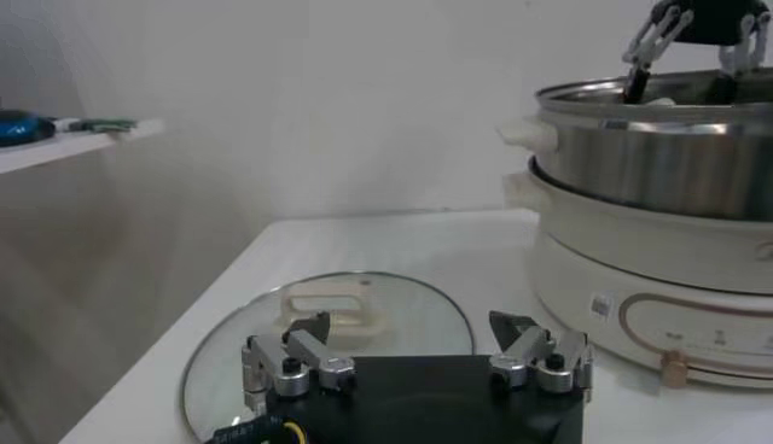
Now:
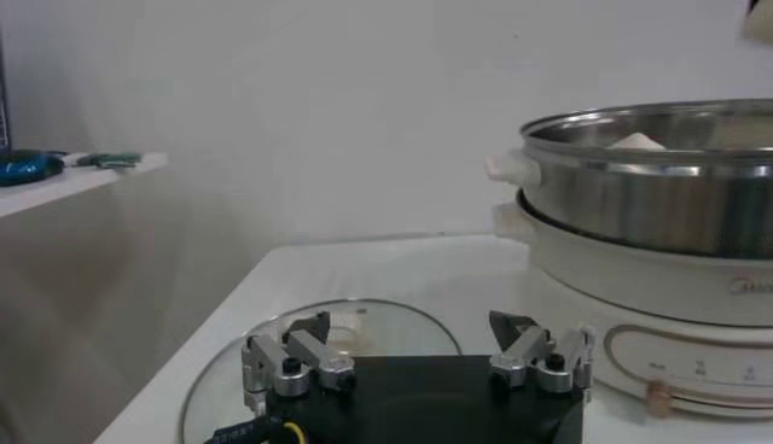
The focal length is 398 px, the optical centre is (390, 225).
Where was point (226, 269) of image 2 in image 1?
[225, 243]
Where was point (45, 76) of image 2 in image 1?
[33, 38]
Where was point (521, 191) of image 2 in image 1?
[534, 159]
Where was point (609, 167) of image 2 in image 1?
[630, 126]
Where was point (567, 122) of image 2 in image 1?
[583, 91]
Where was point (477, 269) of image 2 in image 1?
[482, 244]
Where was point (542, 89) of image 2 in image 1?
[553, 59]
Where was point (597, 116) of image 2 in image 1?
[614, 85]
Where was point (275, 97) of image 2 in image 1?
[276, 64]
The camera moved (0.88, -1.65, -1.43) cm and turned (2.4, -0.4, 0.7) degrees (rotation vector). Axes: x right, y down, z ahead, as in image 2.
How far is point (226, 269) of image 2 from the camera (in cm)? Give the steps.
In image 1: (225, 243)
Lens distortion: small
With the camera's turn undone = (225, 243) rotated by (-2.4, 0.4, -0.7) degrees = (228, 262)
Shift in y = 262 - 269 = -7 px, too small to triangulate
Estimated depth ~ 82.0 cm
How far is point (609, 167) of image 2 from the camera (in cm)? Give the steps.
In image 1: (630, 126)
Lens distortion: small
With the camera's turn undone = (630, 126) rotated by (-2.4, 0.4, -0.7) degrees = (630, 140)
Shift in y = 140 - 167 = -27 px
Pixels from centre = 140 - 225 = -85 px
Depth = (focal length * move down - pixels from centre * move ahead) / shift = (398 * (-1.65) - (-85) * (-1.43)) / (-27) = (-656.7 - 121.55) / (-27) = -778.25 / (-27) = 28.8 cm
